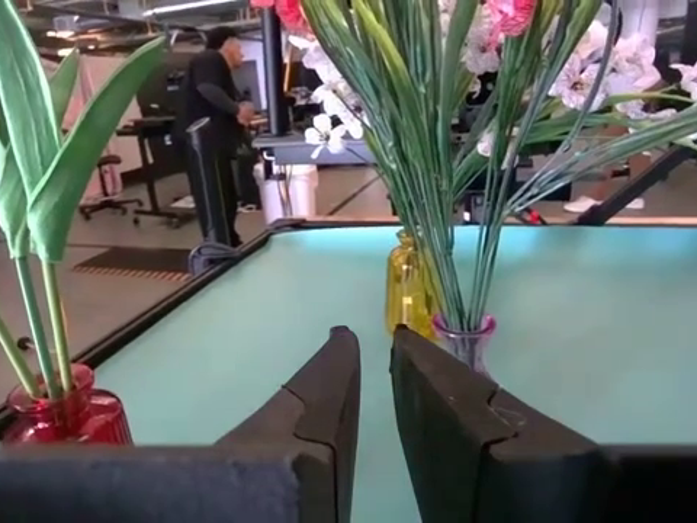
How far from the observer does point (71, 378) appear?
210mm

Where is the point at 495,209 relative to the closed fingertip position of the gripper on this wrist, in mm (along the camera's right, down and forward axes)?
(70, -47, 137)

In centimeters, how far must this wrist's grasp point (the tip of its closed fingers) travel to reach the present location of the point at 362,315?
43.7

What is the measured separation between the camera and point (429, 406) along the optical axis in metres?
0.078

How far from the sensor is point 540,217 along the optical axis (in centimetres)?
80.2

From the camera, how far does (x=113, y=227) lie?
4.340 m

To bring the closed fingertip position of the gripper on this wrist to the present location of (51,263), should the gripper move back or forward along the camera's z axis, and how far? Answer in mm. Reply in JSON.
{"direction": "forward", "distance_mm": 76}

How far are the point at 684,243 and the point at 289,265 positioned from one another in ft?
1.859

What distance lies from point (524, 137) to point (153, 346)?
1.429 feet

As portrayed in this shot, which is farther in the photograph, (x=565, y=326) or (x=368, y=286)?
(x=368, y=286)

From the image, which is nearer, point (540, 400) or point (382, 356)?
point (540, 400)

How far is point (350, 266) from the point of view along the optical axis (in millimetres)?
689

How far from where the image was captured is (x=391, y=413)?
0.380 m

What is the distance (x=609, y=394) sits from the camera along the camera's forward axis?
0.385 m

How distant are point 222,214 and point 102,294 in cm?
103.9

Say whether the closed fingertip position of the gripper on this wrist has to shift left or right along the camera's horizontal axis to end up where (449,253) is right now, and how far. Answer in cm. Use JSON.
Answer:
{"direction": "right", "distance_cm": 4.9}

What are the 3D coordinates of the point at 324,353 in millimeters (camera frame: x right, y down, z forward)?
(-5, 18, 90)

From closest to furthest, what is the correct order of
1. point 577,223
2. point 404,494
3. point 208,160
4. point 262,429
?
point 262,429, point 404,494, point 577,223, point 208,160

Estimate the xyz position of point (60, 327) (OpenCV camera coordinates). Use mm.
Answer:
(-127, 29, 201)

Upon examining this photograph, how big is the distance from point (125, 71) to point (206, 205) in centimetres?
248.6

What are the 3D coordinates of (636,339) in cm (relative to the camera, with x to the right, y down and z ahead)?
(27.8, 7.5, 45.9)

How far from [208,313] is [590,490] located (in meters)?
0.576

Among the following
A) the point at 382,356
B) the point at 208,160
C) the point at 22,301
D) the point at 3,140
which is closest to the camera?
the point at 3,140

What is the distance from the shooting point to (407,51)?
8.60 inches

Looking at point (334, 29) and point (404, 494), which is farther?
point (404, 494)

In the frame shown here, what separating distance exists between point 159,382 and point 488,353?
1.036 ft

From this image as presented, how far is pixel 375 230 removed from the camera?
0.839 m
